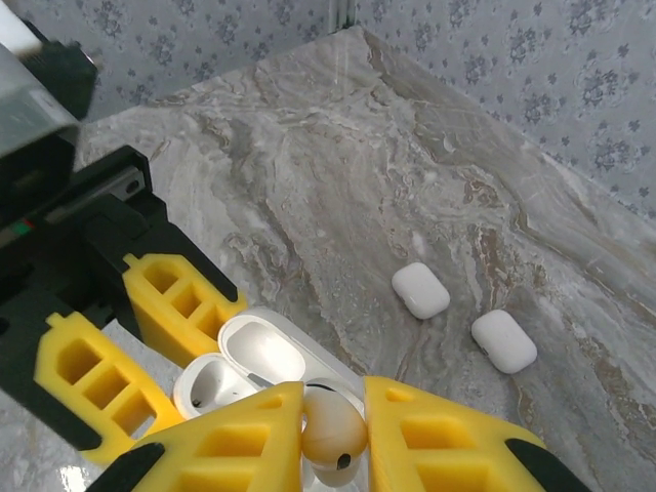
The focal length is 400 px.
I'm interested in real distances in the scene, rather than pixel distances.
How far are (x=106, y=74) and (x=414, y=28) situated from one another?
19.72 inches

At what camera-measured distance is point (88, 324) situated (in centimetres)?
11.9

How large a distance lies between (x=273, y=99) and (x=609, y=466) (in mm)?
594

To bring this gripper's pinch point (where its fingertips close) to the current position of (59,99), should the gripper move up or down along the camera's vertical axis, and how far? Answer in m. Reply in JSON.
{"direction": "up", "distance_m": 0.070}

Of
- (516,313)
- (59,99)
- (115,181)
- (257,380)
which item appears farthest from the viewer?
(516,313)

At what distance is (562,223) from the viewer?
1.600 ft

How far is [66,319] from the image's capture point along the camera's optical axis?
117 millimetres

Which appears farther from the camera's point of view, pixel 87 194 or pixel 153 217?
pixel 153 217

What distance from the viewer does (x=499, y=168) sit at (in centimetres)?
53.9

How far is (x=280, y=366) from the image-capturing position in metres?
0.124

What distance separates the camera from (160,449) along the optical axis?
63 millimetres

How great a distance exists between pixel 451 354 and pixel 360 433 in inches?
13.14

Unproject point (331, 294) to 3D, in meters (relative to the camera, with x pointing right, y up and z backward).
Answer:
(0.002, -0.052, -0.427)

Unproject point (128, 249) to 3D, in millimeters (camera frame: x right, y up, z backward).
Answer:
(-66, -1, -131)

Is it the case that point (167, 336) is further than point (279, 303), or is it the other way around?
point (279, 303)

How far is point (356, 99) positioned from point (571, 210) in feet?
1.119

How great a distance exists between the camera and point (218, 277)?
0.141 metres

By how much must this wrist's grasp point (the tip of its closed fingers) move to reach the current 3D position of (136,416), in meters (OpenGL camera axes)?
(-0.059, -0.016, -0.026)

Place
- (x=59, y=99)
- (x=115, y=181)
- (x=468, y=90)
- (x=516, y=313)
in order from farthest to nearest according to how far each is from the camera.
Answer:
(x=468, y=90) > (x=516, y=313) > (x=115, y=181) > (x=59, y=99)

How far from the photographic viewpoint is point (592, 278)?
444 millimetres

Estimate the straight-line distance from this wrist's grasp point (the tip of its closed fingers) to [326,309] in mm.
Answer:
326

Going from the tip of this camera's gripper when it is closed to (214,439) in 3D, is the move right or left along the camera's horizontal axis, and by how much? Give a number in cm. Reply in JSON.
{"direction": "left", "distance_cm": 2.2}

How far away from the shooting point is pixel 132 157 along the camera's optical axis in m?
0.149

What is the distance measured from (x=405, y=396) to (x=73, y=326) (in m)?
0.098

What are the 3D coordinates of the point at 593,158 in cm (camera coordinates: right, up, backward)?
(35.3, 11.7, -53.0)

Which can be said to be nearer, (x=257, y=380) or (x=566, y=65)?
(x=257, y=380)

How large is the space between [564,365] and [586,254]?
14.8cm
